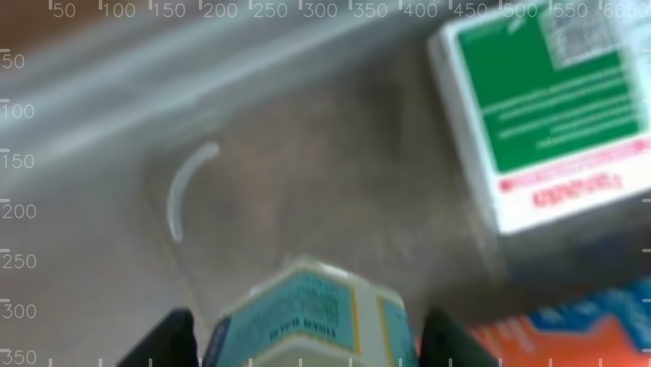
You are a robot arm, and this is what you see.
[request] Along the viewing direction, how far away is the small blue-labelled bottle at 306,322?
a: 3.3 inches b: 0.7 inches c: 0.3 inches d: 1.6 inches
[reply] a
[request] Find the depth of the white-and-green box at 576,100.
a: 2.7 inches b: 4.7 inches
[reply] b
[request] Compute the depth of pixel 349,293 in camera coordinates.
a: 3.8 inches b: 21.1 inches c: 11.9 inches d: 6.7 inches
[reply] a
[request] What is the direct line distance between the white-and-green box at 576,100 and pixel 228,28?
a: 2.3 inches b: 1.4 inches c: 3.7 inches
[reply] c
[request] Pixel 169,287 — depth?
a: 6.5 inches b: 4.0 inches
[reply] a
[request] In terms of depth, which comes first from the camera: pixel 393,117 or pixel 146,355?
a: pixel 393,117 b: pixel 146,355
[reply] b
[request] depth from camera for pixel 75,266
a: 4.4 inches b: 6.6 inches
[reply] b
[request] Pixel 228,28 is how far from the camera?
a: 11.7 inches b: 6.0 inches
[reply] b
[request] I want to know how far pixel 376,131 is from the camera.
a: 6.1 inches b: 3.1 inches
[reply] a
